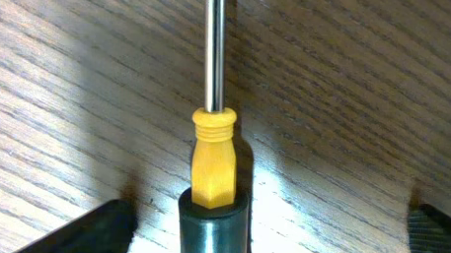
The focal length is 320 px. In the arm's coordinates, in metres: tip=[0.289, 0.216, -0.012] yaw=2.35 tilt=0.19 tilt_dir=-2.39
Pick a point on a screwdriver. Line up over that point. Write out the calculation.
Screwdriver: at (213, 205)
Going straight down, the gripper lands at: (268, 217)
Error right in the picture ≈ -0.014 m
Error up in the picture ≈ 0.013 m
Picture right, in the arm's axes = (cos(yaw), sin(yaw)) = (cos(2.35), sin(2.35)) = (-0.703, 0.711)
Picture up, in the arm's axes = (-sin(yaw), cos(yaw)) = (-0.711, -0.703)
Move = error right × picture right + error up × picture up = -0.014 × (-0.703, 0.711) + 0.013 × (-0.711, -0.703) = (0.001, -0.019) m
Goal = tip + move = (0.289, 0.216) + (0.001, -0.019) = (0.290, 0.197) m
Length of the move = √(0.001² + (-0.019)²) = 0.019 m
Lined up to begin with (within 0.02 m)? 0.019 < 0.02, so yes
